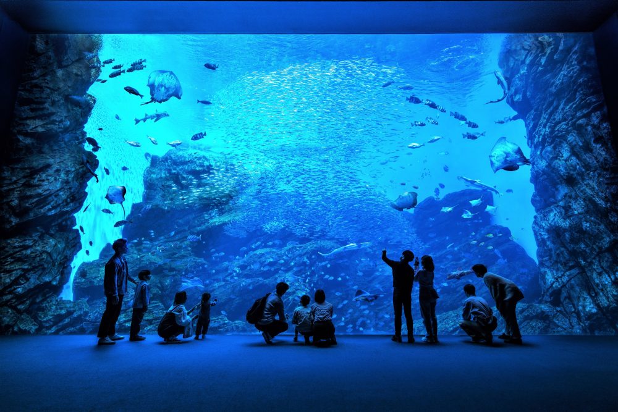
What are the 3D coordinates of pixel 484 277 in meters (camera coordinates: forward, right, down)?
(5.02, 3.01, 1.23)

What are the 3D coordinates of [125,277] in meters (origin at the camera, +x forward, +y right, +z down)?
(4.78, -3.00, 1.17)

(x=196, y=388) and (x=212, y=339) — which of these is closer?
(x=196, y=388)

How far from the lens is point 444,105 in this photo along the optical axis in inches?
776

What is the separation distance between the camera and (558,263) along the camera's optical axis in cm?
986

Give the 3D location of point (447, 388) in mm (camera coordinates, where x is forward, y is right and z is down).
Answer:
(2309, 1092, 1446)

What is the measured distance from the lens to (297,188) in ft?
66.0

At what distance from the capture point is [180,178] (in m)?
17.7

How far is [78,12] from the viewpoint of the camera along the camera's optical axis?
654 cm

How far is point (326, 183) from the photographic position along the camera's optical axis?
2020cm

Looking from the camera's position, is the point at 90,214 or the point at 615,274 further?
the point at 90,214

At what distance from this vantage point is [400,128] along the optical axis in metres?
20.4

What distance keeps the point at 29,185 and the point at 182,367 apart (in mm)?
7826

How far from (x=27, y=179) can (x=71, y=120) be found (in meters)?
2.66

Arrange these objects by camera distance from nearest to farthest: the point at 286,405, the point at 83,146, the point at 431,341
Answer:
the point at 286,405 < the point at 431,341 < the point at 83,146

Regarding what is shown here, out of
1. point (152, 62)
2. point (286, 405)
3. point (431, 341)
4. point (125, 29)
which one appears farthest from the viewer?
point (152, 62)

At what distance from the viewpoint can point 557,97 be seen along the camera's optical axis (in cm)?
1016

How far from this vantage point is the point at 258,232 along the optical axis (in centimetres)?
1958

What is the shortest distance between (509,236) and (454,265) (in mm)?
3807

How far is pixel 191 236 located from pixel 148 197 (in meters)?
6.00

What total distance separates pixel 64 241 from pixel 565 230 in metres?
16.0

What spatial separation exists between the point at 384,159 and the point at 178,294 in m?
19.2

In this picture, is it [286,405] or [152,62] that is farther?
[152,62]
